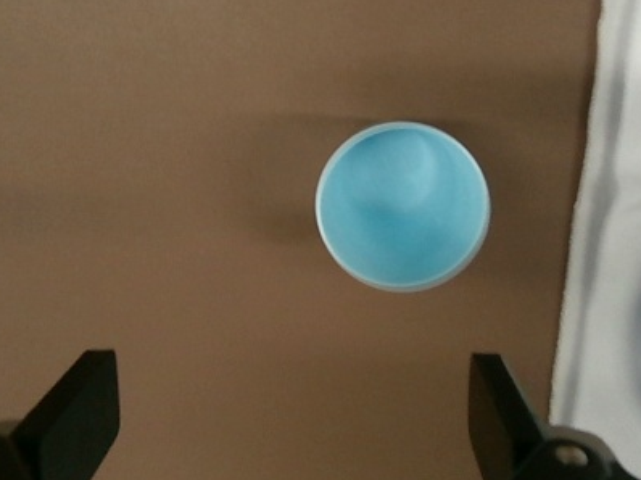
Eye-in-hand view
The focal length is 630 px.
To touch the cup @ (401,206), the robot must shift its gripper 5 cm to the right, 2 cm up and 20 cm forward.
